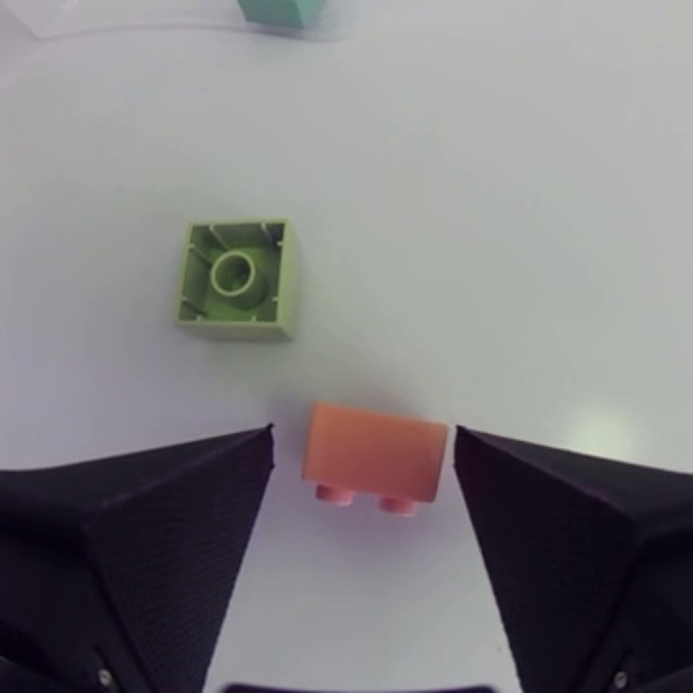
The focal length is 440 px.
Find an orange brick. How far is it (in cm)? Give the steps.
Location: (376, 459)
Endpoints: (305, 449), (442, 470)
Size in the image = √((442 - 305)² + (470 - 449)²) = 139 px
True size ≈ 3.4 cm
Depth = focal length · true size / size in the image = 440 · 3.4 / 139 = 10.8 cm
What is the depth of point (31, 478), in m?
0.052
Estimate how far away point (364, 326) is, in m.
0.136
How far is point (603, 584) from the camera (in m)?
0.049
